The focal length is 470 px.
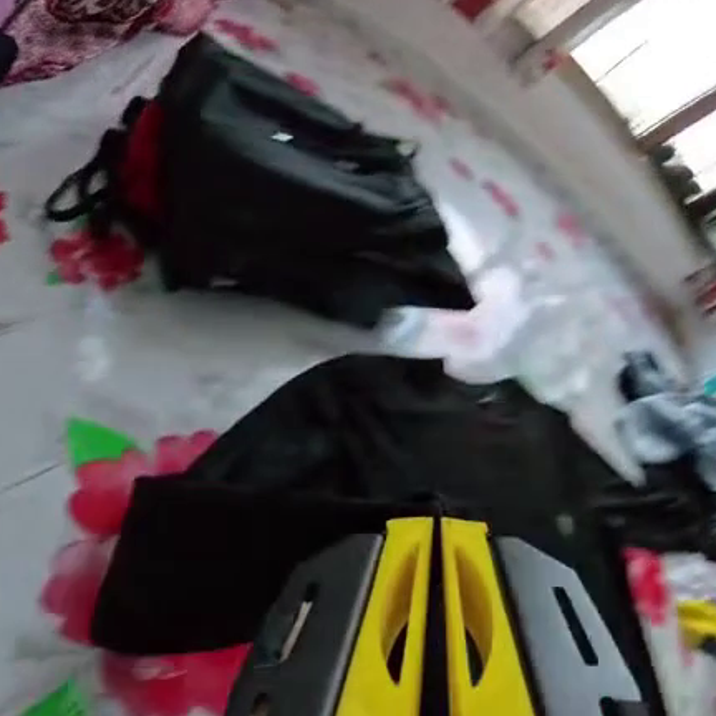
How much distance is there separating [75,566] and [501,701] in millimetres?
278

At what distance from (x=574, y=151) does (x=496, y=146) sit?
405mm

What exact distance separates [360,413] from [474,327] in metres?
0.342

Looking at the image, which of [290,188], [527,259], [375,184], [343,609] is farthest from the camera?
[527,259]

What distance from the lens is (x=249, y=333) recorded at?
17.09 inches

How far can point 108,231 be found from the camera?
401 mm

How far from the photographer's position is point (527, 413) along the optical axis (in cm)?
66.0

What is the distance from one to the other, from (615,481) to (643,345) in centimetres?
100.5

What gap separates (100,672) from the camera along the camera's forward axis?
21.1cm

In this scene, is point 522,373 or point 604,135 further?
point 604,135

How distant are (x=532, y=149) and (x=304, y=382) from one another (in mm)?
1681

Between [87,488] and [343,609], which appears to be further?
[87,488]

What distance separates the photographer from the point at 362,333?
532mm

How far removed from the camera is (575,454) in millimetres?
693

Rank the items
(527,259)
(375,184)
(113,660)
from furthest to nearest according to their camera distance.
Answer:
1. (527,259)
2. (375,184)
3. (113,660)

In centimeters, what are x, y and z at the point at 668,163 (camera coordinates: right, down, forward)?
(137.1, -104.1, 189.0)

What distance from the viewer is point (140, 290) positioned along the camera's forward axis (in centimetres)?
39.0

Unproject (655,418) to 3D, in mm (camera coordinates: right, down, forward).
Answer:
(706, 105, 973)

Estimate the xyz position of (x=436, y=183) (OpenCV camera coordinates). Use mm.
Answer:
(151, -376, 983)

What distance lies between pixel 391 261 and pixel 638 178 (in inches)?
71.20

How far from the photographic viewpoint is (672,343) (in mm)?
2051

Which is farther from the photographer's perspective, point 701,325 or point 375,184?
point 701,325

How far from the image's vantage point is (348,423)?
429 mm
